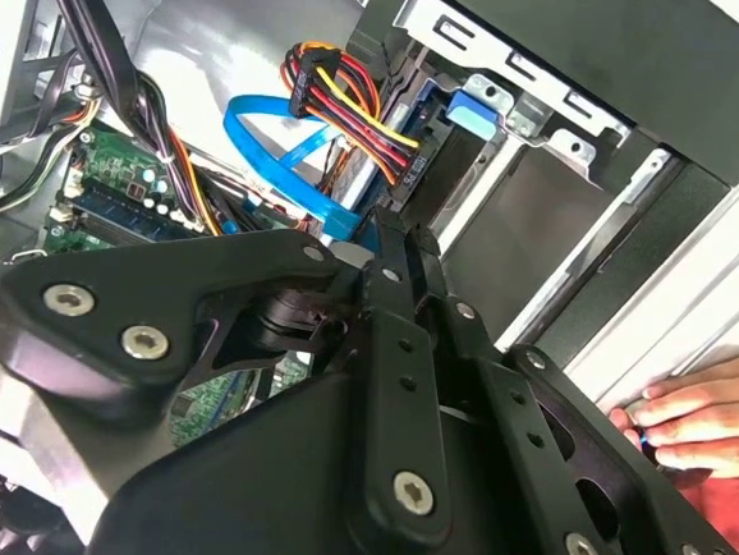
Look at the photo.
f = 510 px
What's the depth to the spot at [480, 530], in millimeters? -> 75
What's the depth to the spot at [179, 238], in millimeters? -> 328
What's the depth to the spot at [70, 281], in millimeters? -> 74
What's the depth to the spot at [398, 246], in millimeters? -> 144
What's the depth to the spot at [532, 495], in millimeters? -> 74
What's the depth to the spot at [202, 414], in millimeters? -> 420
